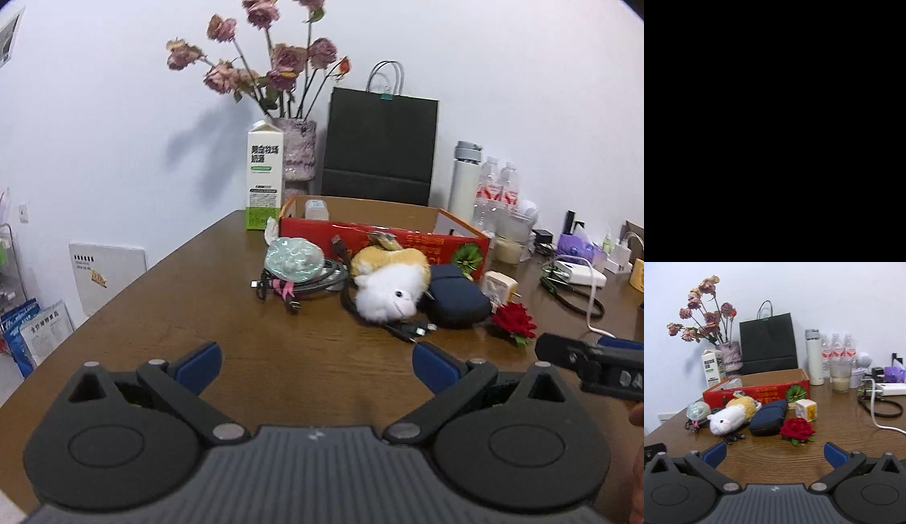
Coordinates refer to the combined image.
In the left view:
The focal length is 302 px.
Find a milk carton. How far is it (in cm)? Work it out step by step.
Position in the image: (264, 177)
Edges: (245, 175), (283, 175)
Span in the image = 283 − 245 = 38 px
Physical span ≈ 7.2 cm
Distance from the camera = focal length × physical span / span in the image = 302 × 7.2 / 38 = 57.2 cm
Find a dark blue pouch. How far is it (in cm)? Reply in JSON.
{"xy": [457, 299], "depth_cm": 30.4}
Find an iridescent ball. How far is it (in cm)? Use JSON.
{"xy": [294, 258], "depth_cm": 31.6}
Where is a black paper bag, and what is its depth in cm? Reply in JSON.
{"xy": [381, 145], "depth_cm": 62.5}
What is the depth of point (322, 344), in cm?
26.9
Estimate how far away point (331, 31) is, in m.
0.608
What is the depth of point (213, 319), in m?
0.289
